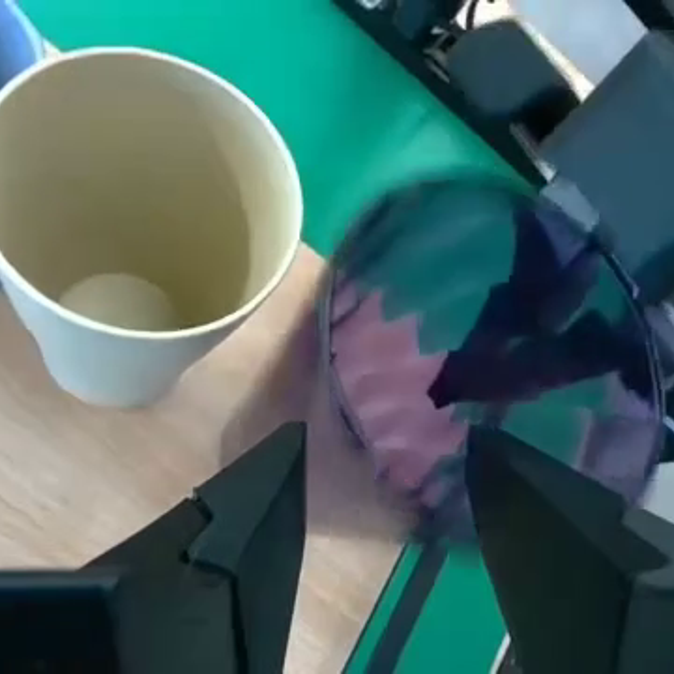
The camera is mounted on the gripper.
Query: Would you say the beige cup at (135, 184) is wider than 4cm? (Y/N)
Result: Y
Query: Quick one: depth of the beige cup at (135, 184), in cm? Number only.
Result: 20.0
